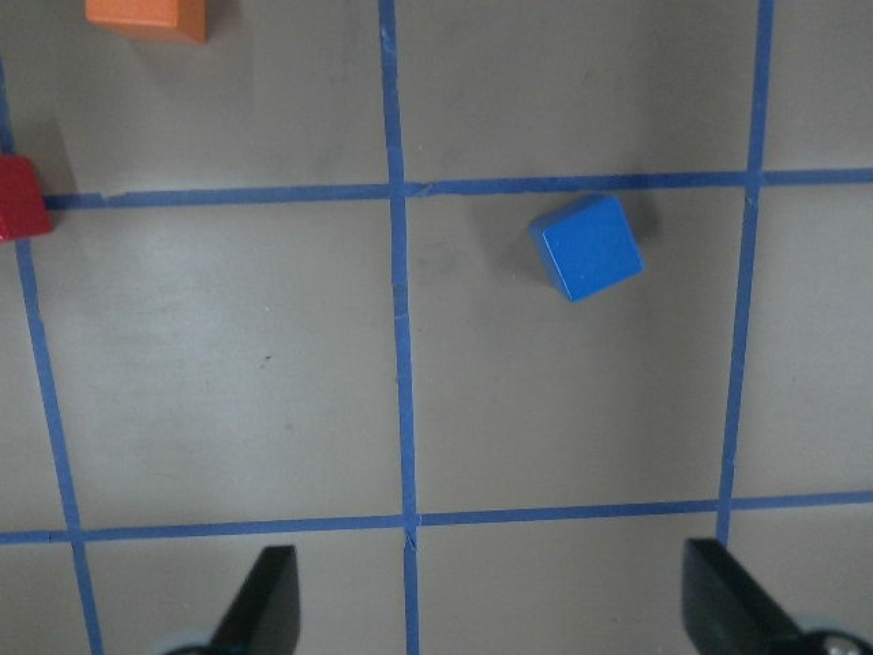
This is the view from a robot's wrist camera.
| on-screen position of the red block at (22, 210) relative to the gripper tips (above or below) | Above. |
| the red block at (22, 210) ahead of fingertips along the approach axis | 0.235 meters. |
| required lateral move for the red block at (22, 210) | Left. |
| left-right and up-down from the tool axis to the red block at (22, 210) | 0.266 meters left / 0.103 meters up. |
